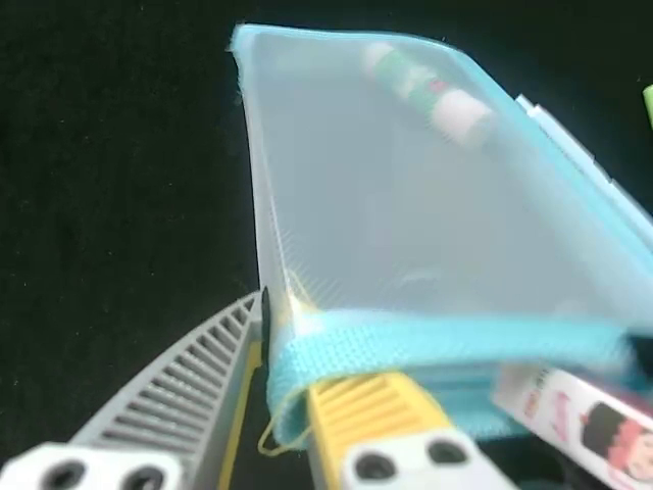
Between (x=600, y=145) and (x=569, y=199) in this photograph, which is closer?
(x=569, y=199)

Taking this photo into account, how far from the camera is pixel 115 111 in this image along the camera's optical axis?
0.246 meters

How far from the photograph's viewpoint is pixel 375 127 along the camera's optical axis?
0.714 feet

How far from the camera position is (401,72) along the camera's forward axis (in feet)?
0.777

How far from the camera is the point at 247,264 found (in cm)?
24.0

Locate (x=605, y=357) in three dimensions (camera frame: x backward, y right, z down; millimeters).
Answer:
(-124, 77, 32)

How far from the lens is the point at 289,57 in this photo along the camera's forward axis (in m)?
0.231

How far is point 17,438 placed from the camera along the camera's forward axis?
213mm

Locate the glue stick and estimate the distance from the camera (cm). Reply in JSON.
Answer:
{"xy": [429, 91], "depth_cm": 23.2}

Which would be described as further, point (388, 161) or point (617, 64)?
point (617, 64)

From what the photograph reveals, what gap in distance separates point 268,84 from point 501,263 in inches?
5.19

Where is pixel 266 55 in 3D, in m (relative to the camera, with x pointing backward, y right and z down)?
(-0.229, -0.024, -0.090)

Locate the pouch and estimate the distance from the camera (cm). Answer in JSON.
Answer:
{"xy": [408, 226], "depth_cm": 19.0}

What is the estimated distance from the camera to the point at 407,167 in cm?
20.7

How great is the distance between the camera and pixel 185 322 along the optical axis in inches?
9.10

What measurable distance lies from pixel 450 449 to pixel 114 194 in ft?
0.695

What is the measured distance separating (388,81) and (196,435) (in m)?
0.199

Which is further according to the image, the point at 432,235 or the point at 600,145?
the point at 600,145

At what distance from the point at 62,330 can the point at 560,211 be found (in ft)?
0.775
